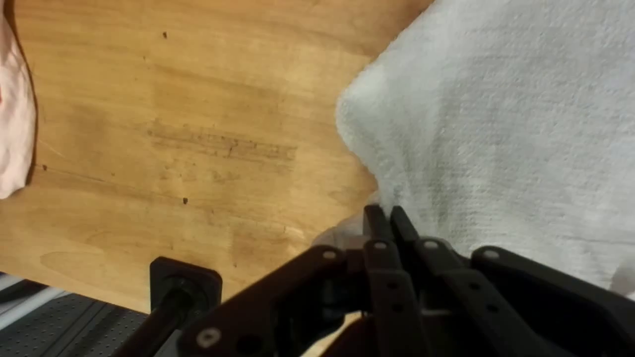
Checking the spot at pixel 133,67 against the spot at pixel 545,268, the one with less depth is the spot at pixel 545,268.
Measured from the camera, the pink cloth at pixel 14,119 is 33.1 centimetres away.
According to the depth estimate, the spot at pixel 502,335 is 7.7 centimetres from the camera.
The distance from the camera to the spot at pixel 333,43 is 26.6 centimetres.
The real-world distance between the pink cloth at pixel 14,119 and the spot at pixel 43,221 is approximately 11.4 centimetres.
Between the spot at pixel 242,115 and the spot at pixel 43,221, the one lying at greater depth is the spot at pixel 43,221.
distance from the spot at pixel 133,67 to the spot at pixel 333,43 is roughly 17.1 centimetres
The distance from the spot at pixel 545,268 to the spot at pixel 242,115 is 24.3 centimetres.
